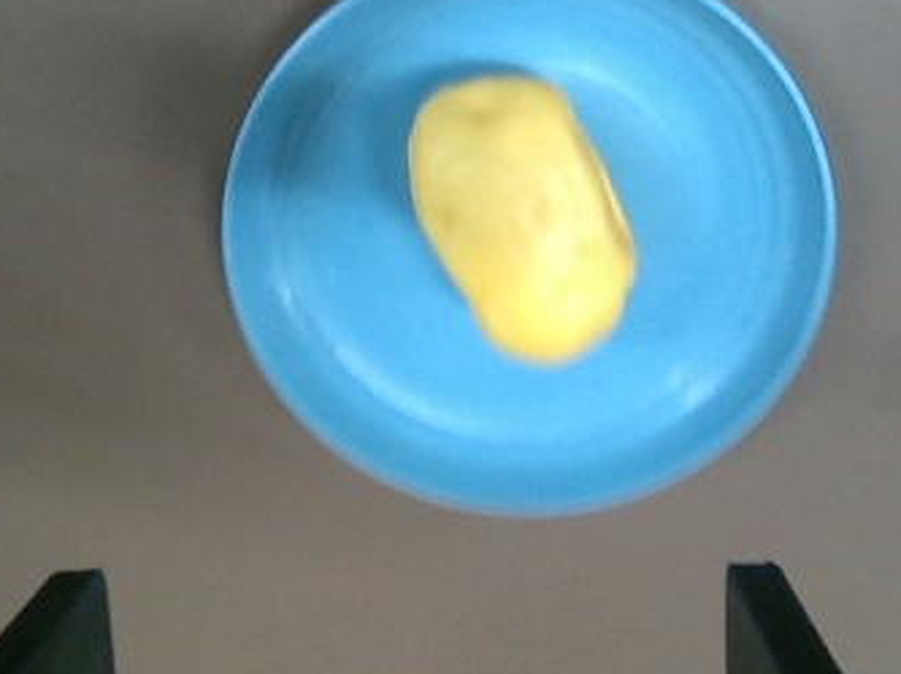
How far does the TCP still need to travel forward to reach the level of the plate at x=726, y=177? Tell me briefly. Around 182 mm to go.
Checking alignment with the potato at x=526, y=217: does the arm go left or right? Tell me briefly. I'm going with right.
What's the lateral misalignment of the plate at x=726, y=177 relative to the jaws? Tell me briefly. Roughly 90 mm to the right for the plate at x=726, y=177.
on the wrist cam picture how far up or down is the potato at x=526, y=217 from where the fingers aim
Tell me briefly. Estimate: 40 mm up.
Determine the axial distance between the fingertips and the potato at x=526, y=217. Tell me briefly. About 143 mm along the axis.
